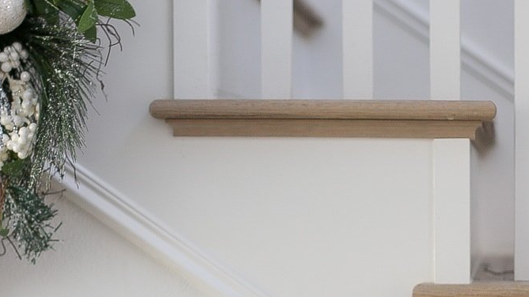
Measured from the camera, the wooden stair tread @ (327,117) is 4.1 ft away.
In this image, the depth of the white berry cluster @ (5,114) is roughly 3.9 ft.
The camera is separated from point (66,1) by 3.9 ft.
From the look of it, point (142,84) is 4.2 ft from the camera.
